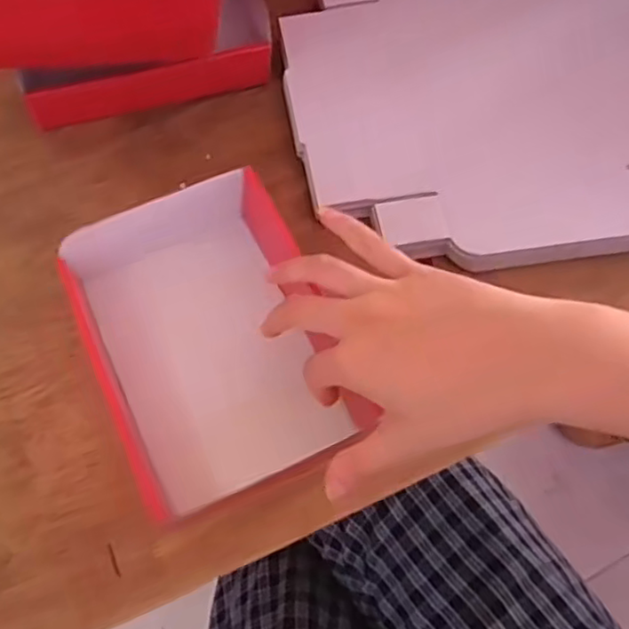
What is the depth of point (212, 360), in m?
0.35
